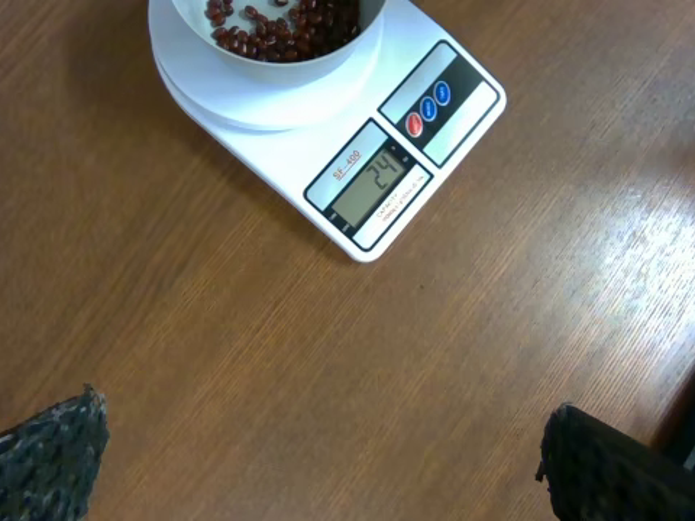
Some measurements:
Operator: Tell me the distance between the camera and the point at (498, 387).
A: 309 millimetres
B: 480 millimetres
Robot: A
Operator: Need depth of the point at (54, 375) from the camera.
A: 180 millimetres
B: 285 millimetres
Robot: B
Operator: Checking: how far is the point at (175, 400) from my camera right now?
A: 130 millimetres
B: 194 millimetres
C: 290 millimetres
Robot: C
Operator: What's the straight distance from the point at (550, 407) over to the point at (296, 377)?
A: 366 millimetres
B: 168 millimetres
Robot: B
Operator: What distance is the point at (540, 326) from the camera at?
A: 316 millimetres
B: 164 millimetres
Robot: A
